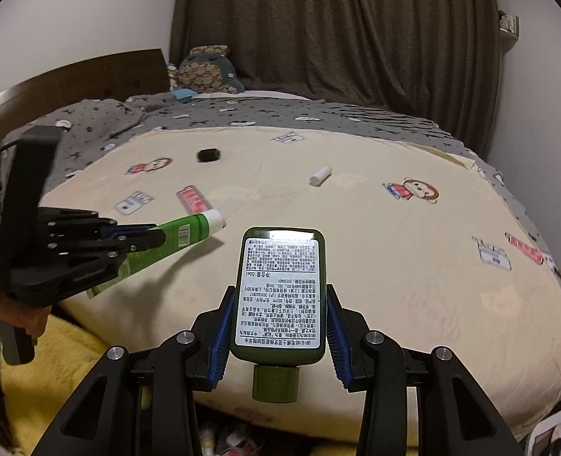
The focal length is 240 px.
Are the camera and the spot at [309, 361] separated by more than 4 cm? Yes
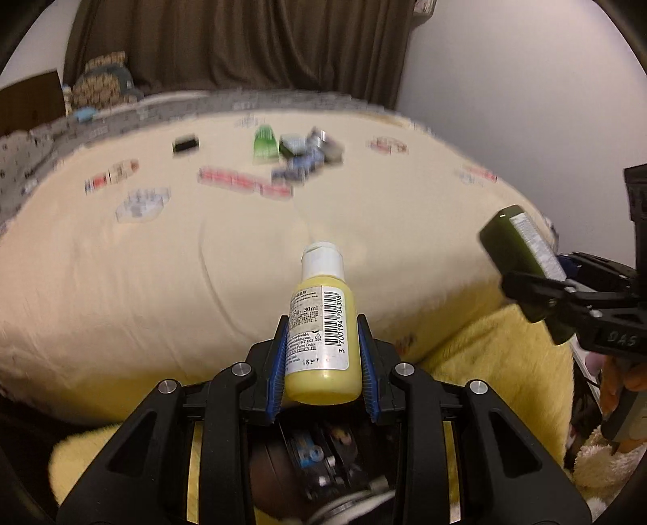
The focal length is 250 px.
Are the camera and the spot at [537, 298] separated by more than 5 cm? Yes
